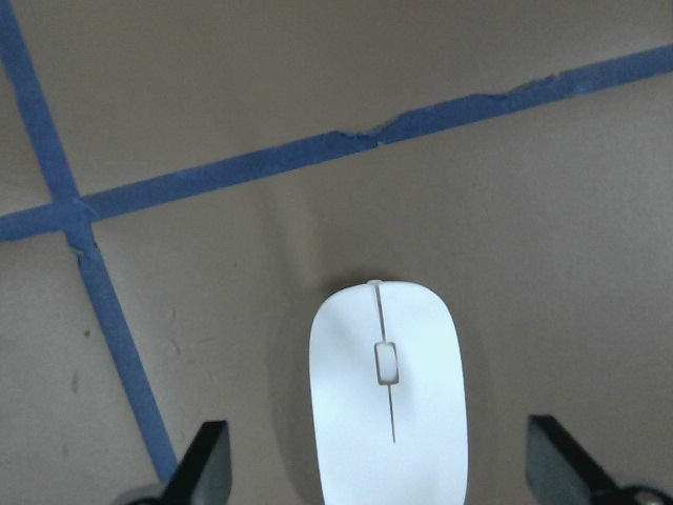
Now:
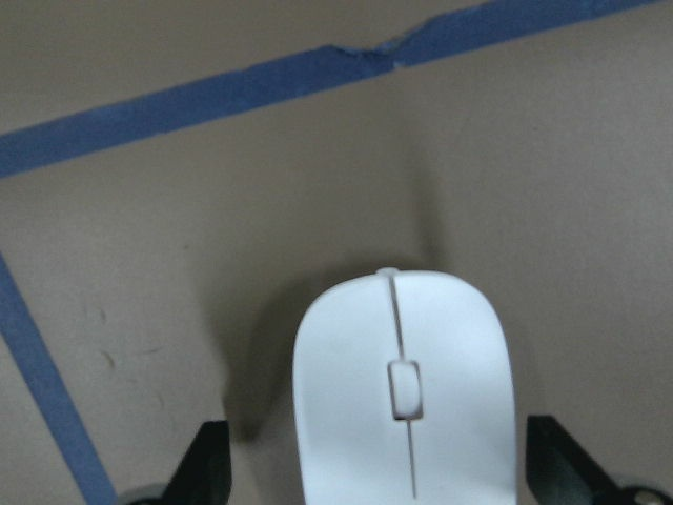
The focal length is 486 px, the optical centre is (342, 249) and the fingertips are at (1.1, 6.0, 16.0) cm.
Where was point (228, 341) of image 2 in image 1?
[262, 332]
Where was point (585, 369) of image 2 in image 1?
[519, 355]
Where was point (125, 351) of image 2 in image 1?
[188, 340]
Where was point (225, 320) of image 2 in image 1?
[260, 316]
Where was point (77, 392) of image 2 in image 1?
[150, 371]
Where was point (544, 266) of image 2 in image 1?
[485, 279]
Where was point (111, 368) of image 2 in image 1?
[177, 353]
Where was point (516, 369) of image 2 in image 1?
[468, 353]
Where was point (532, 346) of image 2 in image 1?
[479, 336]
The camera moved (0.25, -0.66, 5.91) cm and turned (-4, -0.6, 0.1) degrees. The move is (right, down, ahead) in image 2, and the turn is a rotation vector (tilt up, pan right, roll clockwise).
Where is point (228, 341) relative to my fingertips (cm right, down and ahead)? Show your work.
Match in image 1: (262, 332)
Lens distortion: small
Without the rotation = (262, 332) rotated by (4, 0.6, -0.1) degrees = (268, 297)
Parallax in y = 297 - 341 = -44 px
Pixels from centre = 297 - 249 = 48 px
Depth = (focal length * move down - pixels from centre * move ahead) / parallax = (486 * (-0.66) - 48 * 5.91) / (-44) = (-320.76 - 283.68) / (-44) = -604.44 / (-44) = 13.7 cm
Right of the camera = (x - centre x) * depth / focal length = (228 - 342) * 13.7 / 486 = -3.2 cm
Down from the camera = (y - centre y) * depth / focal length = (341 - 249) * 13.7 / 486 = 2.6 cm
From the fingertips = (right, down, depth) - fingertips = (-3.2, 2.6, 13.7) - (1.1, 6.0, 16.0) = (-4.3, -3.4, -2.3) cm
Between the fingers? no
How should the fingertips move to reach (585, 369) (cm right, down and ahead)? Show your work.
Match in image 1: (519, 355)
Lens distortion: small
Without the rotation = (519, 355) rotated by (4, 0.6, -0.1) degrees = (523, 320)
Parallax in x = 523 - 585 = -62 px
Pixels from centre = 523 - 342 = 181 px
Depth = (focal length * move right - pixels from centre * move ahead) / parallax = (486 * 0.25 - 181 * 5.91) / (-62) = (121.5 - 1069.71) / (-62) = -948.21 / (-62) = 15.3 cm
Right of the camera = (x - centre x) * depth / focal length = (585 - 342) * 15.3 / 486 = 7.7 cm
Down from the camera = (y - centre y) * depth / focal length = (369 - 249) * 15.3 / 486 = 3.8 cm
From the fingertips = (right, down, depth) - fingertips = (7.7, 3.8, 15.3) - (1.1, 6.0, 16.0) = (6.6, -2.2, -0.7) cm
Between the fingers? no
